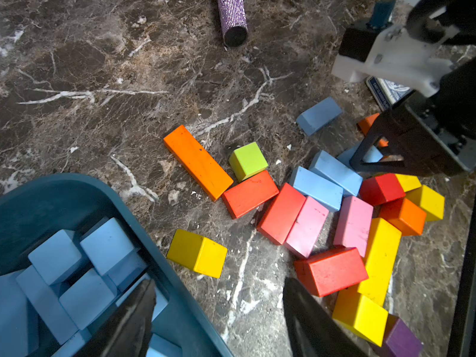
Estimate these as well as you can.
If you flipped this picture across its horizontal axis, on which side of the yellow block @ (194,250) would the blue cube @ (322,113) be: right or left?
right

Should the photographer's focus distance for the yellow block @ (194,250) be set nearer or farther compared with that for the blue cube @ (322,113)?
nearer

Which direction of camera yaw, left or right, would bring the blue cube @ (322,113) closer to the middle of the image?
right

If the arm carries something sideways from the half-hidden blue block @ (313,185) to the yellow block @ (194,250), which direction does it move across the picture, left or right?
left

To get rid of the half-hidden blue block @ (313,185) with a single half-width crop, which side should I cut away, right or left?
right

